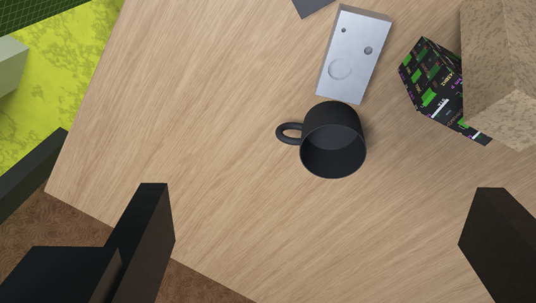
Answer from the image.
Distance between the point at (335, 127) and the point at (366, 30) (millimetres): 148 millimeters
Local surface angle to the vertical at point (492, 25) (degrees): 0°
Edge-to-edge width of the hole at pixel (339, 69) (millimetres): 28 millimeters
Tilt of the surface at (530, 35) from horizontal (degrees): 68°
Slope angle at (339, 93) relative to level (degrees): 0°
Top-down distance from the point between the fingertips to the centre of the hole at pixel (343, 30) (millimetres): 43 millimeters
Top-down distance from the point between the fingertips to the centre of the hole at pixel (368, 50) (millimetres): 80 millimeters
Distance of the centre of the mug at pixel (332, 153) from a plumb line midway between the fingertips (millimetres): 178 millimeters
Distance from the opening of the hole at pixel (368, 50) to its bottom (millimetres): 16 millimeters
